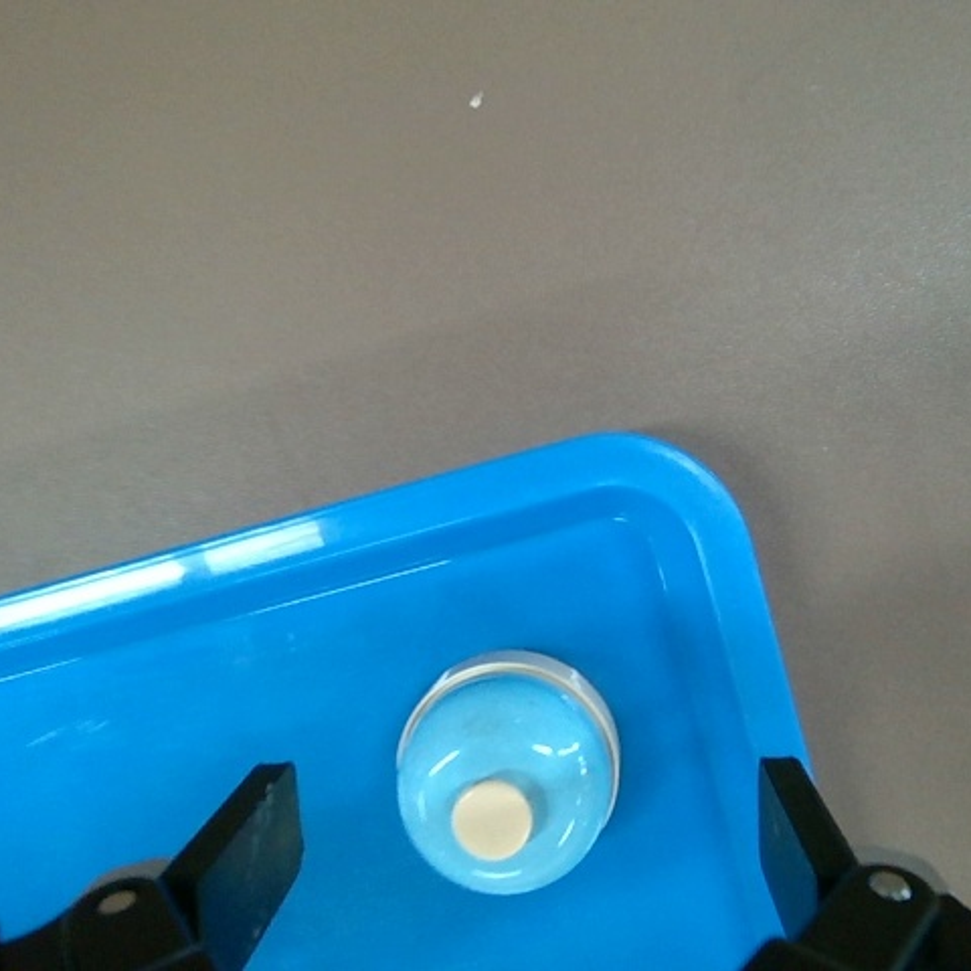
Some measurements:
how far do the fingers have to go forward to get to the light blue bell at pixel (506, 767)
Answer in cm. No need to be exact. Ignoring sideways offset, the light blue bell at pixel (506, 767) is ahead of the fingertips along the gripper's pointing direction by 3 cm.
